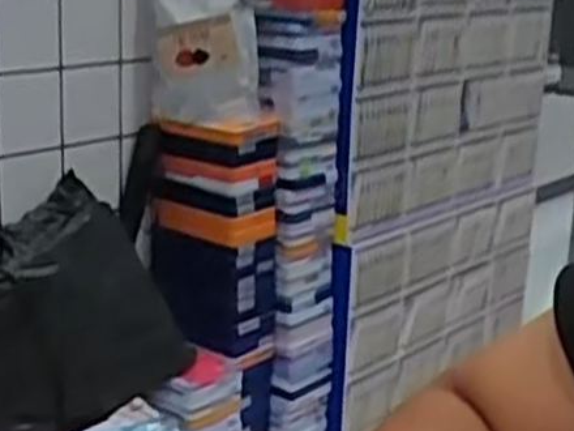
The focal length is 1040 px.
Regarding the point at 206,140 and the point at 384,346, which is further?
the point at 384,346

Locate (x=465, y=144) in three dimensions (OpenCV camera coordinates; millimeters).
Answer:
(304, -122, 1817)

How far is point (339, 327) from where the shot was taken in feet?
5.240

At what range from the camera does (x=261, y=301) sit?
4.907 ft

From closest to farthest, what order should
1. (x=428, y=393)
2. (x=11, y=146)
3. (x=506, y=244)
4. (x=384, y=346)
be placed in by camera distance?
(x=428, y=393) < (x=11, y=146) < (x=384, y=346) < (x=506, y=244)

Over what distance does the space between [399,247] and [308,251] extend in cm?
19.6

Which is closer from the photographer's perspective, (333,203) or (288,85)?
(288,85)

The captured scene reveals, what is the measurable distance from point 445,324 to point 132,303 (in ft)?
2.352

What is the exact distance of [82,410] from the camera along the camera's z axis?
1.370m

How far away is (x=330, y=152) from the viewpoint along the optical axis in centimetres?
151.7

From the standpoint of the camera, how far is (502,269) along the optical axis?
200.7 cm

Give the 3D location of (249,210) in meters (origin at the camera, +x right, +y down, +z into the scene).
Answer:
(-0.052, -0.006, 1.445)

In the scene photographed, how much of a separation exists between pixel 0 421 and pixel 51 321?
13.6 centimetres

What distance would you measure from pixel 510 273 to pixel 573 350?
68.47 inches

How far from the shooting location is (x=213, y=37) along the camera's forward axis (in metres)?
1.389

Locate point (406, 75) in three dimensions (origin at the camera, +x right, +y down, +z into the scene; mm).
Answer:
(183, -215, 1619)

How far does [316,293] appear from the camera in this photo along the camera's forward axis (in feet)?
5.099

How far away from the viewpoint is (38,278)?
47.95 inches

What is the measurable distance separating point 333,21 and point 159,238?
1.307 ft

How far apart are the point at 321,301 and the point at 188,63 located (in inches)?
16.20

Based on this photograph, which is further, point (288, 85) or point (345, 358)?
point (345, 358)

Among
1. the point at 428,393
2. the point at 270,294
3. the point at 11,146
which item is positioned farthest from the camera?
the point at 270,294

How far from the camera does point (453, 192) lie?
1.815m
